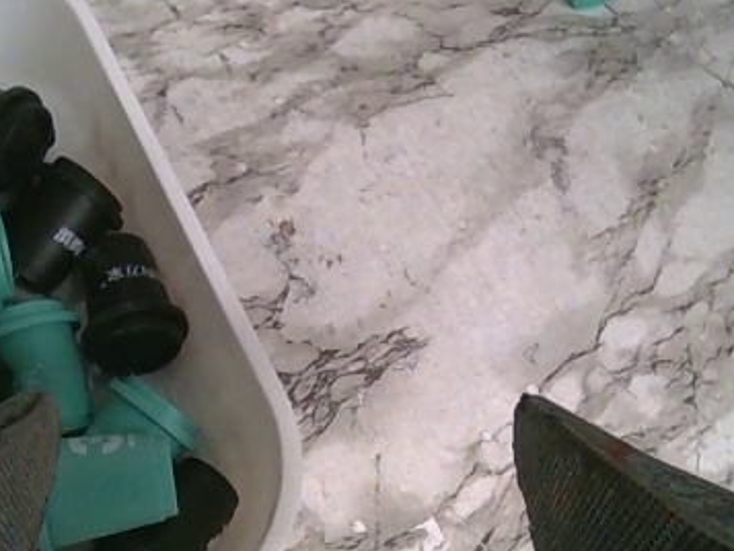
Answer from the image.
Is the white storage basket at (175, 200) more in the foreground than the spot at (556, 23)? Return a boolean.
true
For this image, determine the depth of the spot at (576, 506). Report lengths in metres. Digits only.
0.119
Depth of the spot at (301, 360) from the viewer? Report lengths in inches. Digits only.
11.8
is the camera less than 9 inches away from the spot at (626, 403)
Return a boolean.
false
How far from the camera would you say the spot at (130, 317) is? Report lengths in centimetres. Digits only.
25.3
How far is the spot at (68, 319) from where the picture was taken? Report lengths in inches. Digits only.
10.1
